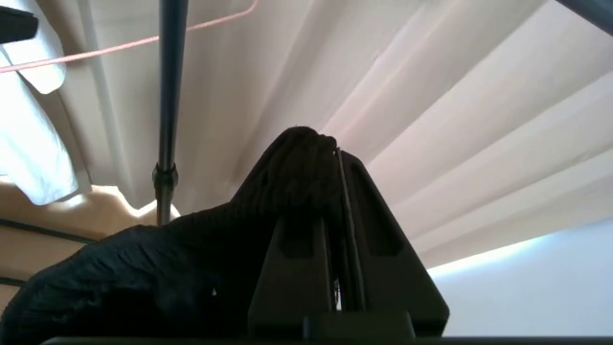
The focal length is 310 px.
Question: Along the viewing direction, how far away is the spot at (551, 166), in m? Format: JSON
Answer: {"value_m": 0.711}

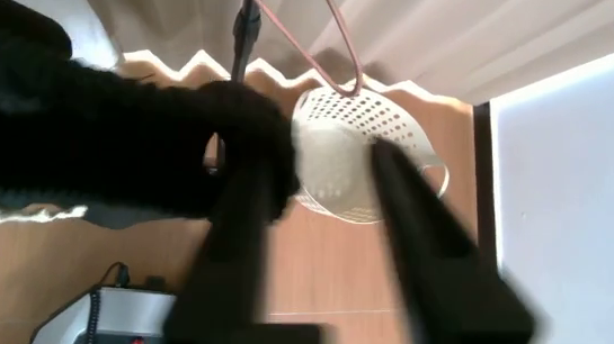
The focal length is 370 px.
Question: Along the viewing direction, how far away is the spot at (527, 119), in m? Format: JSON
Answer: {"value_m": 1.292}

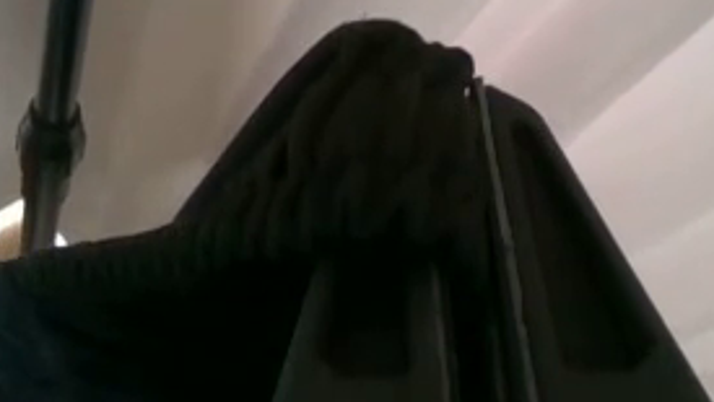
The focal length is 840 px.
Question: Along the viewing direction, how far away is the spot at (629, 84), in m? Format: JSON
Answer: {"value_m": 0.730}

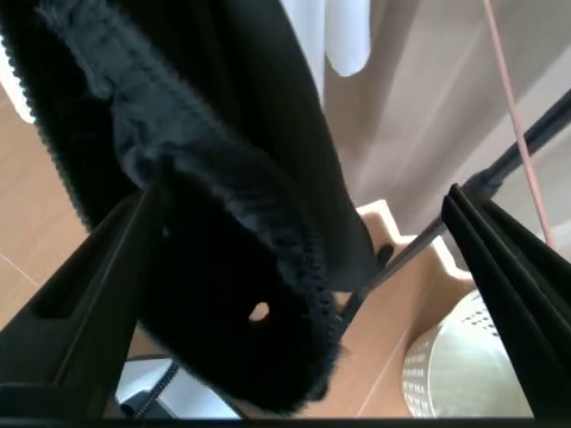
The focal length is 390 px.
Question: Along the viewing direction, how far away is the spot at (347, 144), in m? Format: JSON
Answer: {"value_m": 0.973}

